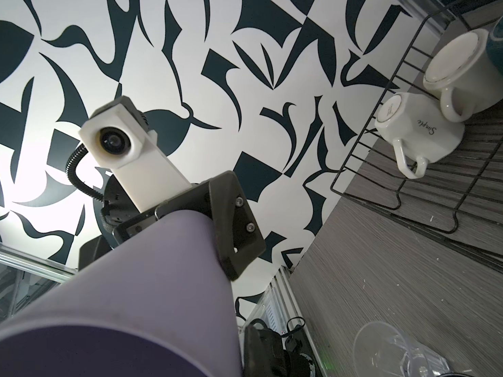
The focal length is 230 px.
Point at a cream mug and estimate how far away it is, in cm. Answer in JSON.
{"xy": [464, 77], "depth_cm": 31.2}
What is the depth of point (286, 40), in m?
0.531
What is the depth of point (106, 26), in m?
0.496
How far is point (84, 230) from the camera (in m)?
0.645
